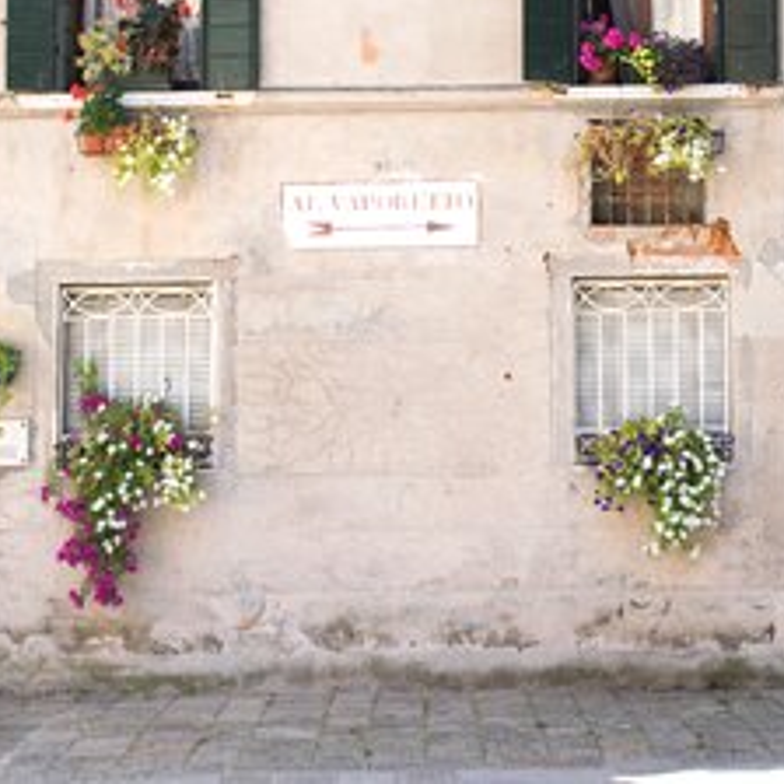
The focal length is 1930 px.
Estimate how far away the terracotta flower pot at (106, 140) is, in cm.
1148.4
